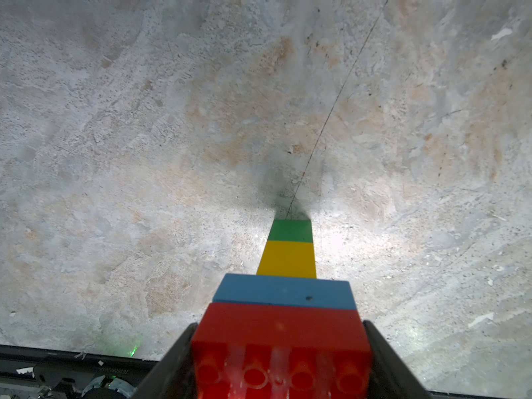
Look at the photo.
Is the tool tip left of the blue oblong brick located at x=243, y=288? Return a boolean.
false

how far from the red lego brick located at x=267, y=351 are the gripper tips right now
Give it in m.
0.02m

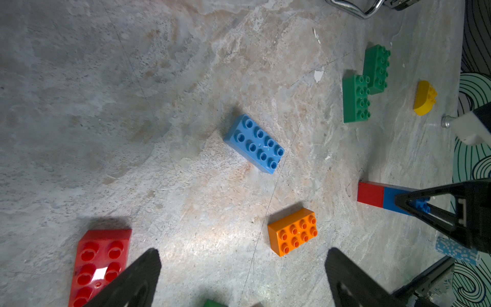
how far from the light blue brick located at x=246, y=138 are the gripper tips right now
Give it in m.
0.11m

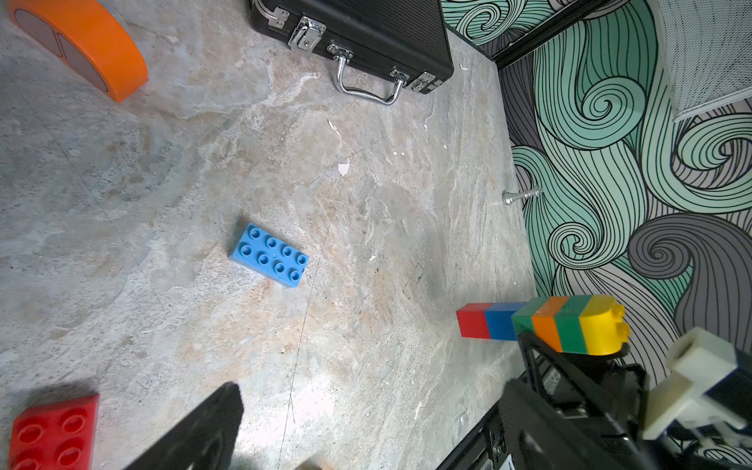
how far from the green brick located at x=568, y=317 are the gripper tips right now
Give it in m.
0.23m

